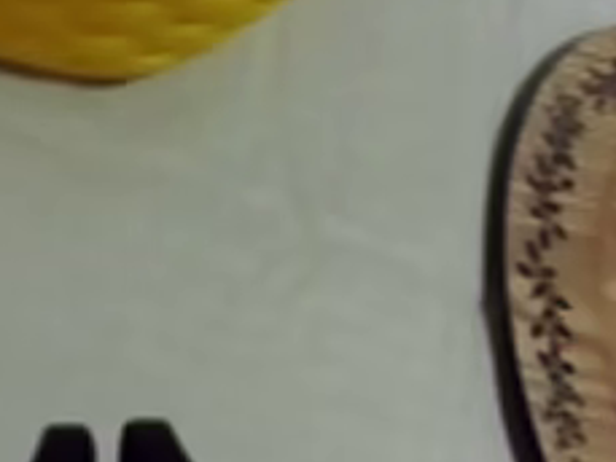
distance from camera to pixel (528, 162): 16.7 inches.
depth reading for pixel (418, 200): 15.8 inches.
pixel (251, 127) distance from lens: 15.0 inches.
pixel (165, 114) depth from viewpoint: 14.4 inches.
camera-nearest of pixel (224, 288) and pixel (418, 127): Pixel (224, 288).
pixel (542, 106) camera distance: 17.2 inches.
